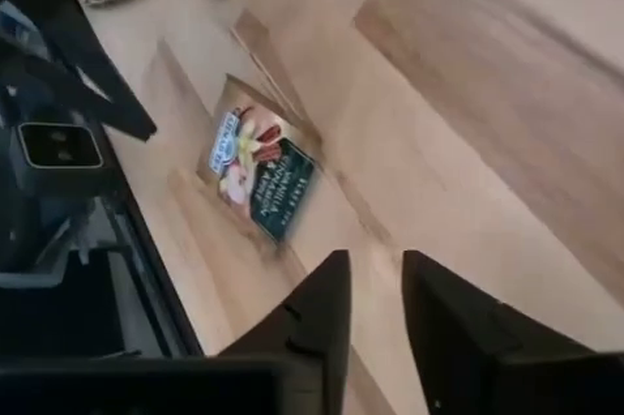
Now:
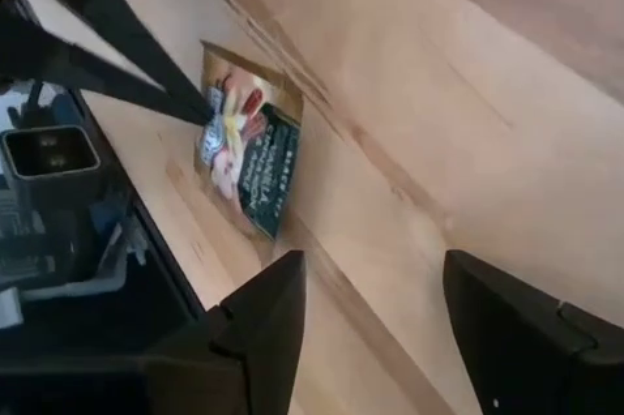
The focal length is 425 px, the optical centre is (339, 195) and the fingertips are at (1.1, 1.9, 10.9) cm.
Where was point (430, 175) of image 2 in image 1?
[388, 217]
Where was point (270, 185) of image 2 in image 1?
[281, 201]
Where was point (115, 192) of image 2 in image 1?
[111, 190]
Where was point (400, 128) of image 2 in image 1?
[373, 179]
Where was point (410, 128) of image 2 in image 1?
[379, 180]
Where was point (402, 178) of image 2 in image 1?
[368, 215]
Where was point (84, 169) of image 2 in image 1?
[88, 166]
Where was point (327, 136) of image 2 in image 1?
[316, 174]
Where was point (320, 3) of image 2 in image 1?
[328, 80]
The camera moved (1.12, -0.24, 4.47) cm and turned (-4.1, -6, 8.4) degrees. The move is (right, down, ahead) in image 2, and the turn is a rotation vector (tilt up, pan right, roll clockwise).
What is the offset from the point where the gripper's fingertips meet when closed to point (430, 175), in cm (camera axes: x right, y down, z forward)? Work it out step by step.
In image 1: (388, 217)
Lens distortion: small
Without the rotation = (388, 217) rotated by (4.1, 6, -8.4) degrees = (434, 176)
Parallax in x = 434 − 430 = 4 px, too small to triangulate
Depth by eye ≈ 11.4 cm
Right of the camera = (x − centre x) × depth ÷ focal length = (430 − 339) × 11.4 ÷ 425 = 2.4 cm
Down from the camera = (y − centre y) × depth ÷ focal length = (175 − 195) × 11.4 ÷ 425 = -0.5 cm
Offset = (right, down, depth) − fingertips = (2.4, -0.5, 11.4) − (1.1, 1.9, 10.9) = (1.3, -2.4, 0.5) cm
Between the fingers? no
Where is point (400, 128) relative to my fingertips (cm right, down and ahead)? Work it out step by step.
In image 1: (373, 179)
Lens distortion: small
Without the rotation = (373, 179) rotated by (4.1, 6, -8.4) degrees = (413, 140)
Parallax in x = 413 − 400 = 13 px
Pixels from centre = 413 − 339 = 74 px
Depth = (focal length × move right − pixels from centre × move ahead) ÷ parallax = (425 × 1.12 − 74 × 4.47) ÷ 13 = (476 − 330.78) ÷ 13 = 145.22 ÷ 13 = 11.2 cm
Right of the camera = (x − centre x) × depth ÷ focal length = (400 − 339) × 11.2 ÷ 425 = 1.6 cm
Down from the camera = (y − centre y) × depth ÷ focal length = (128 − 195) × 11.2 ÷ 425 = -1.8 cm
Offset = (right, down, depth) − fingertips = (1.6, -1.8, 11.2) − (1.1, 1.9, 10.9) = (0.5, -3.7, 0.3) cm
Between the fingers? no
